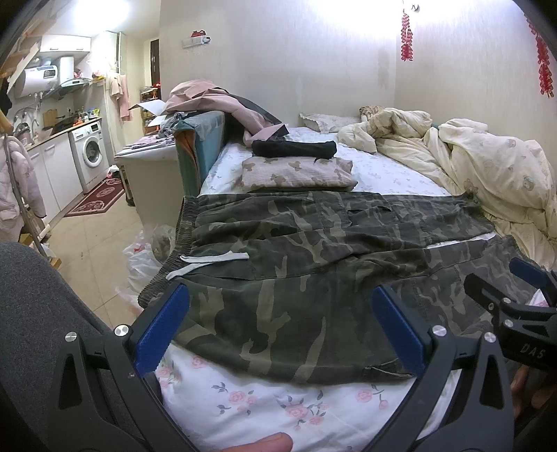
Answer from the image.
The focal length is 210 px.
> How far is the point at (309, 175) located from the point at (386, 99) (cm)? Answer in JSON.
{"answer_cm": 167.2}
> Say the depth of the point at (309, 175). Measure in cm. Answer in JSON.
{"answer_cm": 59.6}
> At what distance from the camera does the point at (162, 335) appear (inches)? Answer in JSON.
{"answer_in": 2.9}
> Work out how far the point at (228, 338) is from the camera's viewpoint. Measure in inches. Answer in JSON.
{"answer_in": 9.5}
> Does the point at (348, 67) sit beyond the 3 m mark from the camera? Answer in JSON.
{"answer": false}
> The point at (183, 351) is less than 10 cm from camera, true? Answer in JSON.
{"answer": false}
